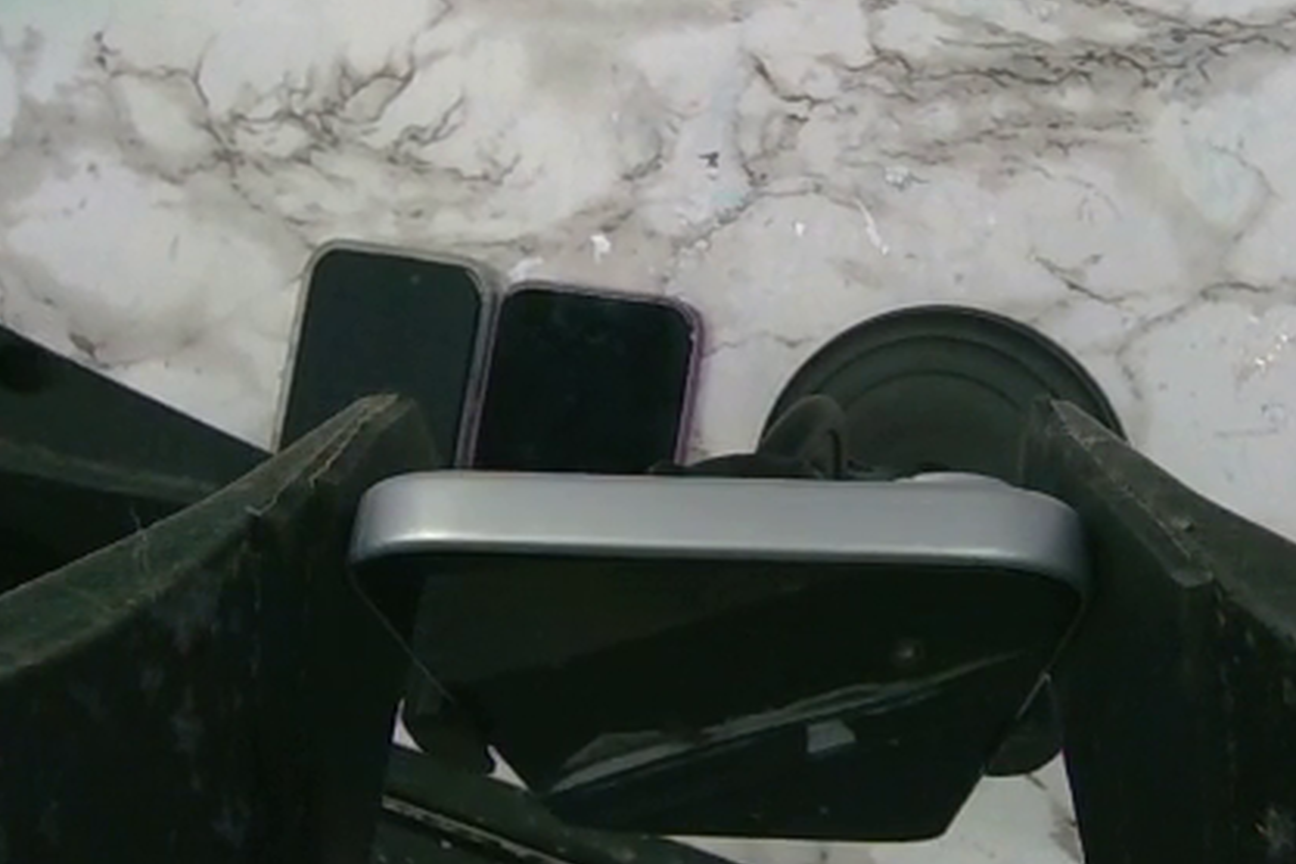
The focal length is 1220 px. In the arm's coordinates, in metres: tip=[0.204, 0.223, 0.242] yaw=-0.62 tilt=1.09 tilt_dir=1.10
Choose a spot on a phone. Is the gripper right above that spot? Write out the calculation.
Phone: at (716, 641)
Spot straight below the gripper: (981, 486)
Offset right in the picture ~ 0.006 m, after correcting for the viewing angle (in raw pixels, the point is left of the landing spot)
Offset up in the picture ~ -0.023 m
Picture right, in the arm's axes = (cos(yaw), sin(yaw)) = (cos(-0.62), sin(-0.62)) = (0.814, -0.581)
Picture up, in the arm's axes = (-sin(yaw), cos(yaw)) = (0.581, 0.814)
Move = offset right * picture right + offset up * picture up = 0.006 * (0.814, -0.581) + (-0.023) * (0.581, 0.814) = (-0.008, -0.022) m
Target = tip + move = (0.204, 0.223) + (-0.008, -0.022) = (0.196, 0.201) m
Distance to move = sqrt((-0.008)**2 + (-0.022)**2) = 0.023 m
Lined up (within 0.02 m)? 0.023 >= 0.02, so no
